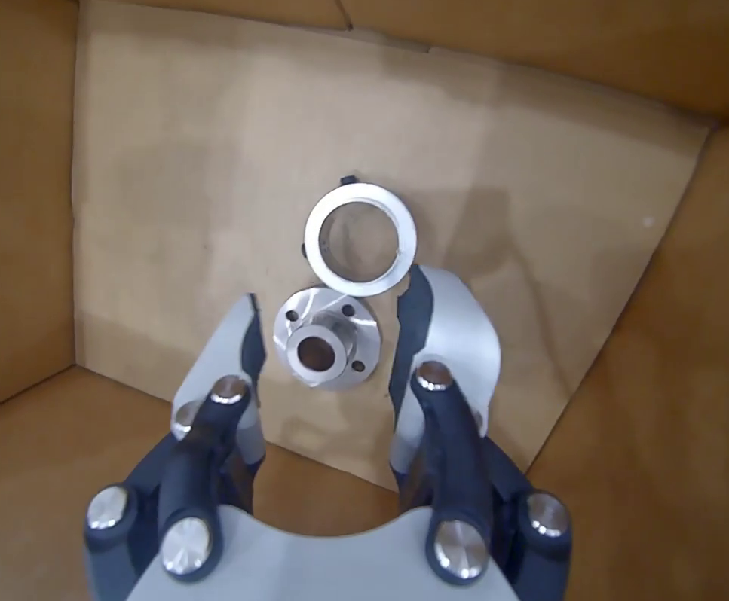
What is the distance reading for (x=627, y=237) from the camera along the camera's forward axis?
0.502ft

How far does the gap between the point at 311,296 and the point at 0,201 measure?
0.158m

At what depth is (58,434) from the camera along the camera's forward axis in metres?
0.178

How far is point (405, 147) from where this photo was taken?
157 millimetres

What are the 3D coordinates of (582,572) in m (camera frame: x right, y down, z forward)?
(0.081, 0.101, 0.131)

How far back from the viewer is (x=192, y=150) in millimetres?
171

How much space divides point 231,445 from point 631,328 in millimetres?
162

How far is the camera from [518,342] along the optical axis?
17.4 centimetres

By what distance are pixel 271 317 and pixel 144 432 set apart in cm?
10.4

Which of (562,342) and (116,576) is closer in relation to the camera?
(116,576)

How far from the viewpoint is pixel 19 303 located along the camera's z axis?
0.177 m

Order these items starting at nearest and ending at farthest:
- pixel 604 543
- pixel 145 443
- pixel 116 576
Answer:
pixel 116 576 < pixel 604 543 < pixel 145 443

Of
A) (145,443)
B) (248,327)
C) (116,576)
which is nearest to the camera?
(116,576)

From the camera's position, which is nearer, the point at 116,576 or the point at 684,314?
the point at 116,576

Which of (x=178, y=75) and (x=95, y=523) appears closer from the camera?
(x=95, y=523)

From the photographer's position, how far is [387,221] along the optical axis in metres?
0.167

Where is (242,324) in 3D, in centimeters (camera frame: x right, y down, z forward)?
(-3.7, 0.7, 10.5)

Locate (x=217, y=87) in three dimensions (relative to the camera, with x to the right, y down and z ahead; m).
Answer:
(-0.070, -0.100, 0.161)

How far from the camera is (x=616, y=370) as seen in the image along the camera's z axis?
154 millimetres

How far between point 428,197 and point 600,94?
0.076 metres

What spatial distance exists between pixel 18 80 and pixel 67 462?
188 mm

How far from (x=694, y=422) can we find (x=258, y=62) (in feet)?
0.700

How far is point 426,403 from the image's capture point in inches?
3.31
